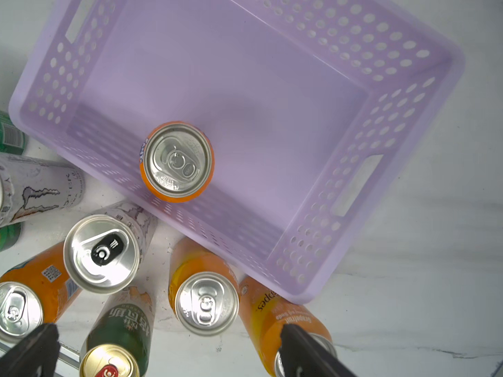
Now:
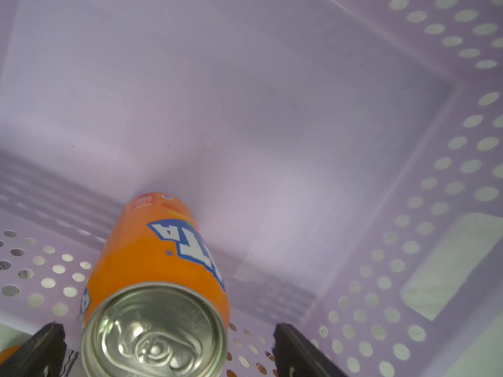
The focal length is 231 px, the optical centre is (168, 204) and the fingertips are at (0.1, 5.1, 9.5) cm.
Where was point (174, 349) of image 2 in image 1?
[186, 161]
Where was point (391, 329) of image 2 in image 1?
[323, 230]
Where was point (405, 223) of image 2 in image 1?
[337, 172]
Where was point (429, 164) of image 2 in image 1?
[352, 138]
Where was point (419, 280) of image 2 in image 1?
[340, 199]
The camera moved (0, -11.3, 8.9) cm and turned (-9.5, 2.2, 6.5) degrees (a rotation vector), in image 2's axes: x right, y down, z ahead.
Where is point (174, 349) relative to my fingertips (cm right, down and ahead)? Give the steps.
In image 1: (186, 161)
Lens distortion: small
Without the rotation = (186, 161) rotated by (9.5, -2.2, -6.5) degrees = (170, 119)
Parallax in y = 119 - 349 = -230 px
Pixels from centre = 119 - 204 = -85 px
Depth = (focal length × move down - pixels from centre × move ahead) / parallax = (231 × (-11.3) - (-85) × 8.9) / (-230) = (-2610.3 - (-756.5)) / (-230) = -1853.8 / (-230) = 8.1 cm
Right of the camera ≈ 0.2 cm
Down from the camera ≈ 4.7 cm
From the fingertips = (right, down, depth) - fingertips = (0.2, 4.7, 8.1) - (0.1, 5.1, 9.5) = (0.1, -0.4, -1.4) cm
Between the fingers? maybe
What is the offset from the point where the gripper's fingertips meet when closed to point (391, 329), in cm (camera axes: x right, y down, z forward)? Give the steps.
In image 1: (323, 230)
Lens distortion: small
Without the rotation = (323, 230) rotated by (9.5, -2.2, -6.5) degrees = (310, 175)
Parallax in y = 175 - 329 = -154 px
Pixels from centre = 175 - 204 = -29 px
Depth = (focal length × move down - pixels from centre × move ahead) / parallax = (231 × (-11.3) - (-29) × 8.9) / (-154) = (-2610.3 - (-258.1)) / (-154) = -2352.2 / (-154) = 15.3 cm
Right of the camera ≈ 14.8 cm
Down from the camera ≈ 7.7 cm
From the fingertips = (right, down, depth) - fingertips = (14.8, 7.7, 15.3) - (0.1, 5.1, 9.5) = (14.7, 2.6, 5.8) cm
Between the fingers? no
